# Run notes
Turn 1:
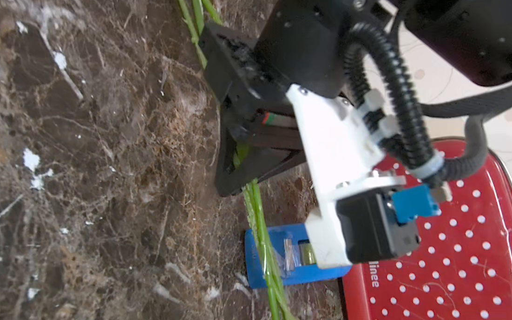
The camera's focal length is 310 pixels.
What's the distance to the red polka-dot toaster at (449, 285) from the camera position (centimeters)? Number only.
29.5
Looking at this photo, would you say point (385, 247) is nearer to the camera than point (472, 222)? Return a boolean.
true
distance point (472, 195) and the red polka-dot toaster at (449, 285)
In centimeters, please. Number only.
8.7
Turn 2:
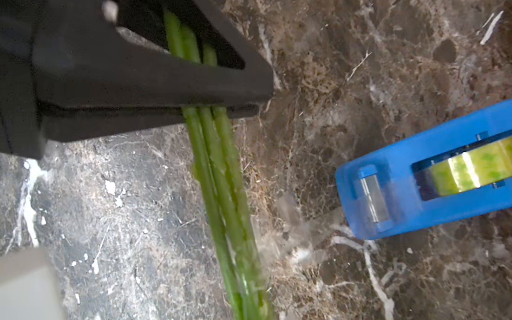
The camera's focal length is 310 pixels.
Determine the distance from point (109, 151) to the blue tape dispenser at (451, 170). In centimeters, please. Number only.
23.0
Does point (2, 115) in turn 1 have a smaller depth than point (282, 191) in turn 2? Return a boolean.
true
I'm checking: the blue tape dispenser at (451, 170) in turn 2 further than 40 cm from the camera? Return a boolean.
false
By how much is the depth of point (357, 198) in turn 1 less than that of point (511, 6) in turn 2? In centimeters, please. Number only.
8.2
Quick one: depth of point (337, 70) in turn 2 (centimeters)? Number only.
23.2
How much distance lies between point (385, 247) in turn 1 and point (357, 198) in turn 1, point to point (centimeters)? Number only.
2.4
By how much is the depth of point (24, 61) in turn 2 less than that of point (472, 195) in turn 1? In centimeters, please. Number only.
22.3
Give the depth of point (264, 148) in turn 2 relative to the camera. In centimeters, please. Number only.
23.0
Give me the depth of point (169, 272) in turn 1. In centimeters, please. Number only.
22.2
